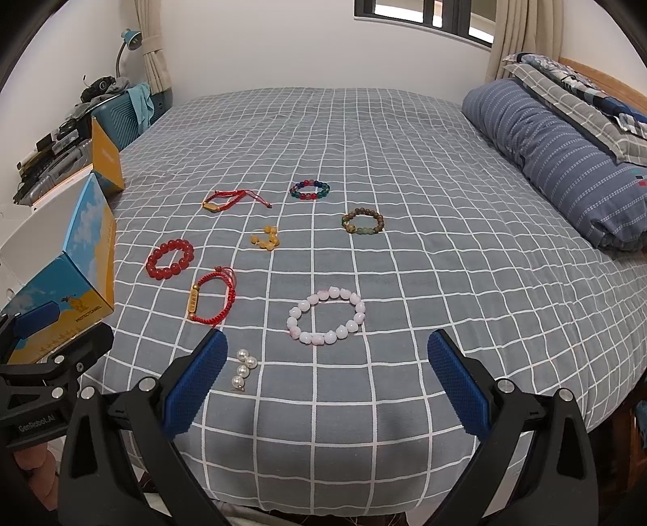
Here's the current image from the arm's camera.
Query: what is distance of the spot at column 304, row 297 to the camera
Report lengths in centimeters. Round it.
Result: 27 centimeters
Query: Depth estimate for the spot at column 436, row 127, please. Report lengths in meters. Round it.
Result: 0.78 meters
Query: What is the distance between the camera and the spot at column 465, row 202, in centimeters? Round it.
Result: 42 centimeters
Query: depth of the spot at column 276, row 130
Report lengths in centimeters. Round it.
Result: 68 centimeters
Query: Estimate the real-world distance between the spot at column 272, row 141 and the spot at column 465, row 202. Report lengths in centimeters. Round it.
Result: 51 centimeters
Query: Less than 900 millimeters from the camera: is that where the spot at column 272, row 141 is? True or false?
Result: true
